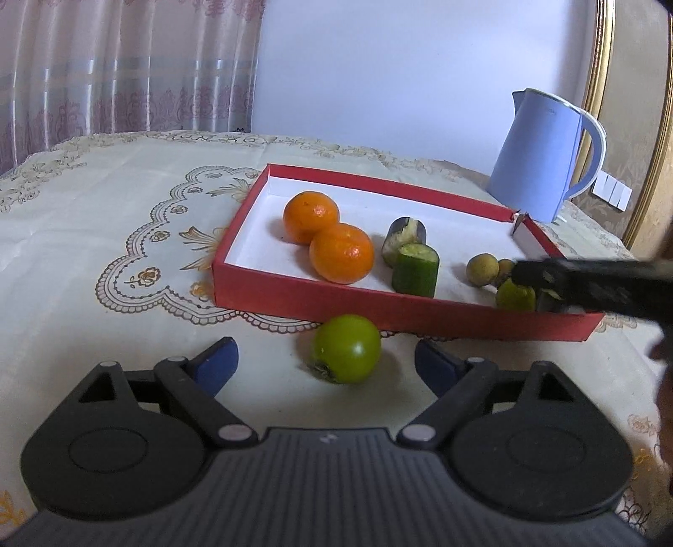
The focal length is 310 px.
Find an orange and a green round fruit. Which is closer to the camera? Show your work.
Orange: pixel (340, 251), depth ≈ 20.6 cm
Green round fruit: pixel (347, 344), depth ≈ 14.4 cm
Depths: 14.4 < 20.6
Answer: green round fruit
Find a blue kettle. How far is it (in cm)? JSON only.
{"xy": [533, 168], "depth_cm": 44.3}
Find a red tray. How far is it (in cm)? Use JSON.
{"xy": [260, 272], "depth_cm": 16.8}
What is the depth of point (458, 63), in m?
0.858
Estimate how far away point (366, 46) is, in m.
0.933
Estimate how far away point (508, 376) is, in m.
0.084
